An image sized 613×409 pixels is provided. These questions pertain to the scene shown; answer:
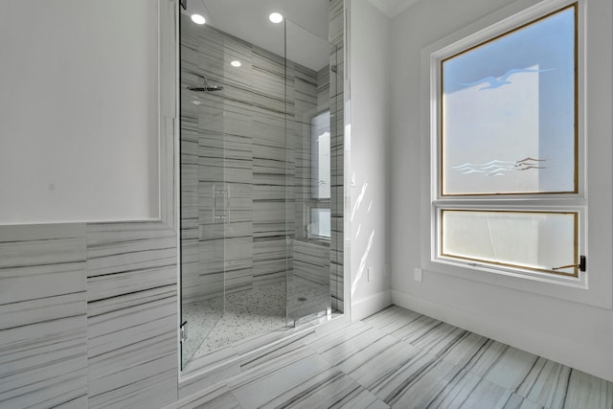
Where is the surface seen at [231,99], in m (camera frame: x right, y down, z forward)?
(-0.78, -1.09, 2.60)

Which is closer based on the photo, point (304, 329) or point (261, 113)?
point (304, 329)

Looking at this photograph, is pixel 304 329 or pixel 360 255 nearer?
pixel 304 329

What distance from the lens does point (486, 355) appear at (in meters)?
1.64

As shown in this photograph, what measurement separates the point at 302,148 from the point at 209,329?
150 centimetres

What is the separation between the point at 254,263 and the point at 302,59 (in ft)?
6.81

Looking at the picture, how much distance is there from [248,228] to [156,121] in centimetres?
166

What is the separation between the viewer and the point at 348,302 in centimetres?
209

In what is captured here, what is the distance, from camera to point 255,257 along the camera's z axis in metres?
2.83

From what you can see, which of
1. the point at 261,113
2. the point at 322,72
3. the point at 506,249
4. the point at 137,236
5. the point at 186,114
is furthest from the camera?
the point at 261,113

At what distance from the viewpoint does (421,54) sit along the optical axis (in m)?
2.19

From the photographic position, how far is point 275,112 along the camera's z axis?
2969 millimetres

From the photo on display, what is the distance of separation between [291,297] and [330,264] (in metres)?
0.43

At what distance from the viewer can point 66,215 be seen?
107cm

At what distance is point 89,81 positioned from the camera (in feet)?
3.61

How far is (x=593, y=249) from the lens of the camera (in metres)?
1.43

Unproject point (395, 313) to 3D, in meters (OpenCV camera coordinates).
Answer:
(0.79, 0.98, 2.26)

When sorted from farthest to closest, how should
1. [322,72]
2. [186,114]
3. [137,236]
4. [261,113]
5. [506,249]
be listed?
[261,113] > [322,72] > [506,249] > [186,114] > [137,236]

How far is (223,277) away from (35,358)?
4.42 feet

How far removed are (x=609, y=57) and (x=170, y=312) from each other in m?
2.67

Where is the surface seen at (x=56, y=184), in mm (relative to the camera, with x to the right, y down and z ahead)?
(-1033, -83, 1045)

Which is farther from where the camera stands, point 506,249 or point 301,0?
point 301,0

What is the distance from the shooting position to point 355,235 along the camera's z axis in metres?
2.16
